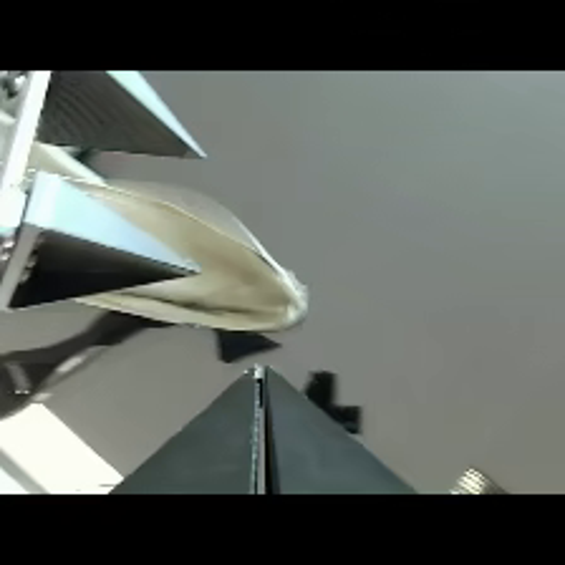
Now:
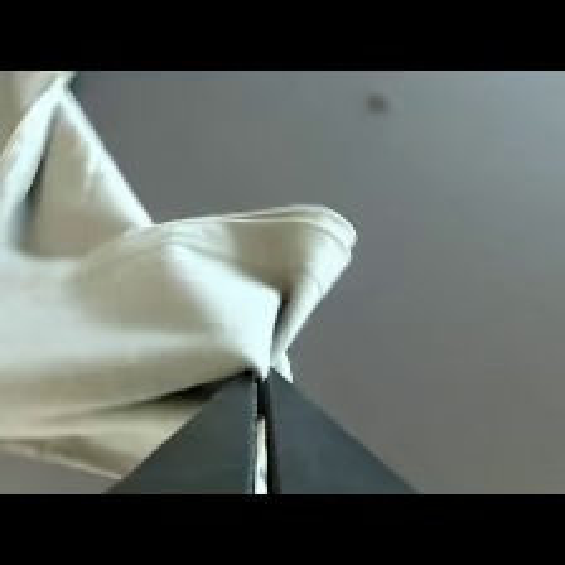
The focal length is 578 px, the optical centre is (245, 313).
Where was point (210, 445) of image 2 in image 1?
on the gripper
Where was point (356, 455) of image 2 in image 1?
on the gripper
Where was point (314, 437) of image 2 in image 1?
on the gripper
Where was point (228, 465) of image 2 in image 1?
on the gripper
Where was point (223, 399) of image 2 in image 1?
on the gripper
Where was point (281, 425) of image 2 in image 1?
on the gripper
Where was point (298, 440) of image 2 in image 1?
on the gripper
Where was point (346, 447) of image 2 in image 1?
on the gripper
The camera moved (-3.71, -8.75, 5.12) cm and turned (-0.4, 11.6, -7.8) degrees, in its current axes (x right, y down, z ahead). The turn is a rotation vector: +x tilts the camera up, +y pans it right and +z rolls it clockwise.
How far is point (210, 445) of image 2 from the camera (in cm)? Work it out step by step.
Same point in image 1: it moves with the camera, so can't triangulate
Estimated depth ~ 11.5 cm
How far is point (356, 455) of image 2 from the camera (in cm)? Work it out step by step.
Same point in image 1: it moves with the camera, so can't triangulate
Estimated depth ~ 11.5 cm
